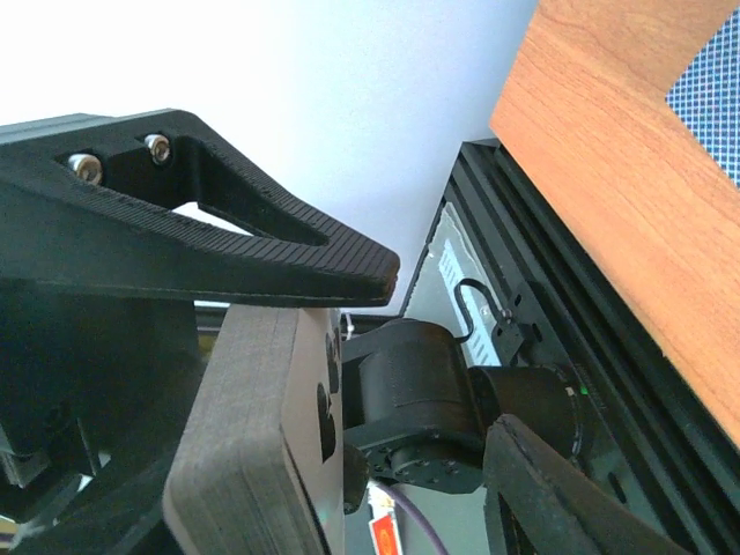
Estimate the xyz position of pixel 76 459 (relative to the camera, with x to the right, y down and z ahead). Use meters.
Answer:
(-0.083, 0.052, 0.127)

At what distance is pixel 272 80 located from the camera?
0.427 m

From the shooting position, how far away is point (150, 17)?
379mm

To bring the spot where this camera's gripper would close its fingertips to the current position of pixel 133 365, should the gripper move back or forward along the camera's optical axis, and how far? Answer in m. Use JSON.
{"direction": "forward", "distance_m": 0.039}

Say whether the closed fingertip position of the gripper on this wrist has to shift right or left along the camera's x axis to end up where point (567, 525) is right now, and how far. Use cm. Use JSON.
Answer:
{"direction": "right", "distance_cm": 2.5}

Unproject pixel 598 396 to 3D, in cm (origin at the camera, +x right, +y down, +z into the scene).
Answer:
(13.5, 7.1, 26.7)

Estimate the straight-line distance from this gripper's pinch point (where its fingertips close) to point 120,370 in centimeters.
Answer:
8.0

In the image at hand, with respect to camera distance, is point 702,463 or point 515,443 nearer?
point 515,443

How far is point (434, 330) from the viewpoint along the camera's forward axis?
0.842ft

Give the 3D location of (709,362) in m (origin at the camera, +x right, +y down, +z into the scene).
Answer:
(0.153, 0.039, 0.202)

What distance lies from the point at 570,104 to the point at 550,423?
212mm

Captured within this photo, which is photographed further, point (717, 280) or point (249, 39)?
point (249, 39)

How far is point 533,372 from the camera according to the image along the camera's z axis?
281mm

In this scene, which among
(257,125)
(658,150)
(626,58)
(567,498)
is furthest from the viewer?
(257,125)

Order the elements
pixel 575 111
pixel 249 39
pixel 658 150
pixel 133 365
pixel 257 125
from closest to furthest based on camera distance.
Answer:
pixel 133 365 < pixel 658 150 < pixel 575 111 < pixel 249 39 < pixel 257 125

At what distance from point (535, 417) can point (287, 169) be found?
0.358 m

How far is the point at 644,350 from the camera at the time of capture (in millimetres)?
252

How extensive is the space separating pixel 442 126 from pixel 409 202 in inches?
3.90

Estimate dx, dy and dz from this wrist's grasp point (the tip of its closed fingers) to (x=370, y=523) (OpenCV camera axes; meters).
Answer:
(-0.001, 0.337, 0.581)

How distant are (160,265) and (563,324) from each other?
28.5 centimetres

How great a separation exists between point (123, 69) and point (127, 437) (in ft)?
1.272

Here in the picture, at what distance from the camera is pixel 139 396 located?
13.9 cm

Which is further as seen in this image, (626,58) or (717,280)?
(626,58)

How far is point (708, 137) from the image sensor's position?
21.0cm

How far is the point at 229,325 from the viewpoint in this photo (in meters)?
0.082

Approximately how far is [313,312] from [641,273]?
219 millimetres

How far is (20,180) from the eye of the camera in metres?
0.074
